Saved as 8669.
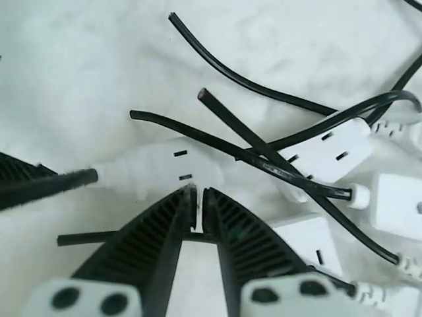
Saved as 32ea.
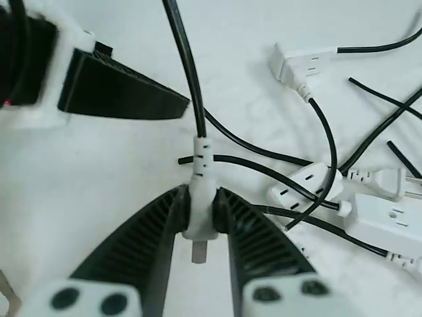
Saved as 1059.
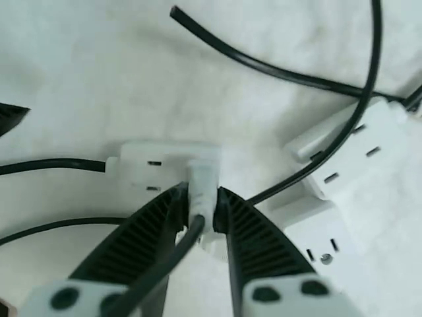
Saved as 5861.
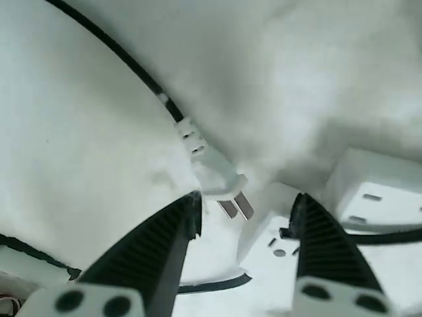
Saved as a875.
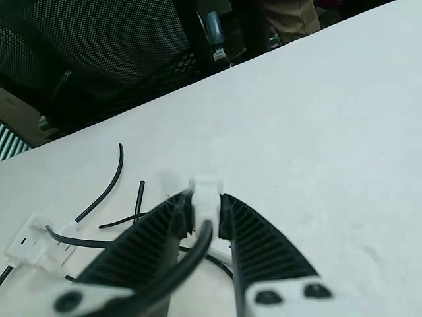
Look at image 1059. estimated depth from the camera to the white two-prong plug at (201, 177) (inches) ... 5.3
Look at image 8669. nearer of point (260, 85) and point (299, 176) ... point (299, 176)
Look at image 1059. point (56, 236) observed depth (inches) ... 6.2
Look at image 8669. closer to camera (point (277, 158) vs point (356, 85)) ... point (277, 158)
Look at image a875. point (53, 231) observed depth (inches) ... 11.6
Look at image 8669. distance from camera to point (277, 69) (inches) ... 7.0
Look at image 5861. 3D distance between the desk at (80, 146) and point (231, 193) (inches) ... 3.1
